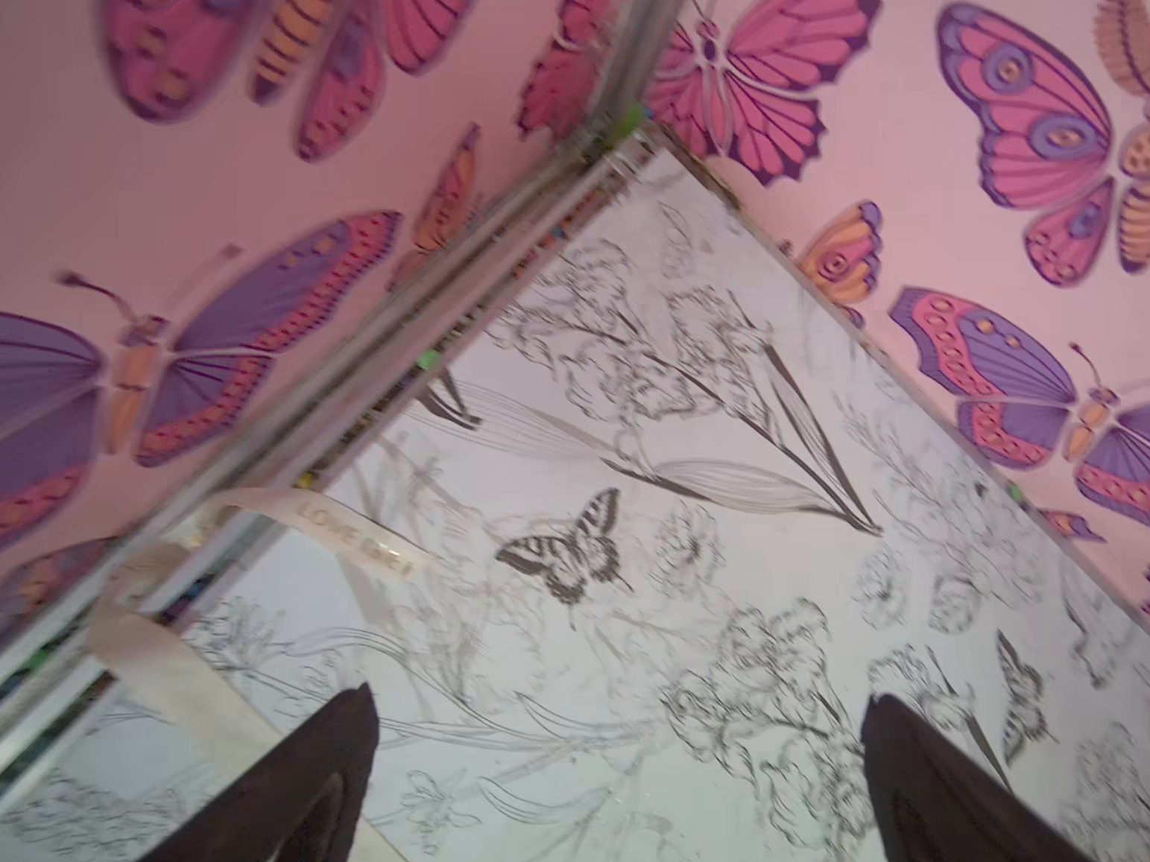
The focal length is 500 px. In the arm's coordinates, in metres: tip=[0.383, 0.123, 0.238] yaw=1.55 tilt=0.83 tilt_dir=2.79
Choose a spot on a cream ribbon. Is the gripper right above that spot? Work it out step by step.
Cream ribbon: pixel (149, 659)
Going straight down, the gripper lands at: (479, 645)
Error right in the picture ≈ -0.157 m
Error up in the picture ≈ -0.002 m
Picture right, in the arm's axes = (cos(yaw), sin(yaw)) = (cos(1.55), sin(1.55)) = (0.021, 1.000)
Picture up, in the arm's axes = (-sin(yaw), cos(yaw)) = (-1.000, 0.021)
Move = error right × picture right + error up × picture up = -0.157 × (0.021, 1.000) + (-0.002) × (-1.000, 0.021) = (-0.001, -0.157) m
Target = tip + move = (0.383, 0.123) + (-0.001, -0.157) = (0.382, -0.034) m
Distance to move = √((-0.001)² + (-0.157)²) = 0.157 m
Lined up (within 0.02 m)? 0.157 ≥ 0.02, so no
